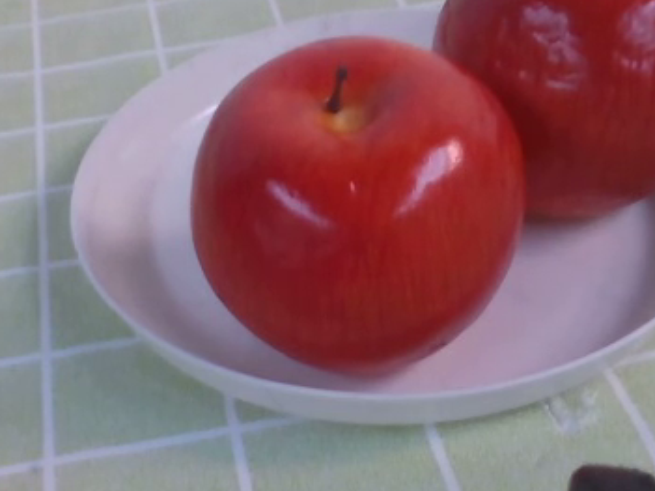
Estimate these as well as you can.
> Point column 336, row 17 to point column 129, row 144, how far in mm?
91
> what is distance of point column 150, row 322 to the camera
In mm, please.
302
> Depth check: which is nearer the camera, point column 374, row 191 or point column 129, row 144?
point column 374, row 191
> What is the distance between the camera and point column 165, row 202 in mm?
358
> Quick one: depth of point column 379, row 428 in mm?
285
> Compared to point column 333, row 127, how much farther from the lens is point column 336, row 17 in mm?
145
